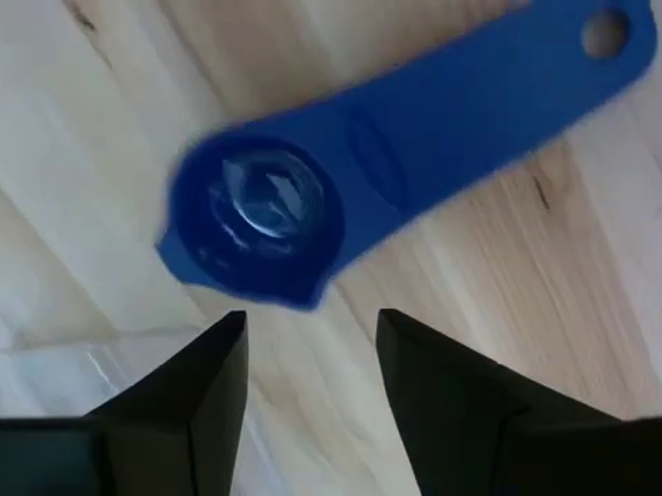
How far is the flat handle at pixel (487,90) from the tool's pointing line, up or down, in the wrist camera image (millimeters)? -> Up: 56 millimeters
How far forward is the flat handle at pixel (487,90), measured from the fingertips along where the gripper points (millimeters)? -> 22 millimeters
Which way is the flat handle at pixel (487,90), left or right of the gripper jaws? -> Right
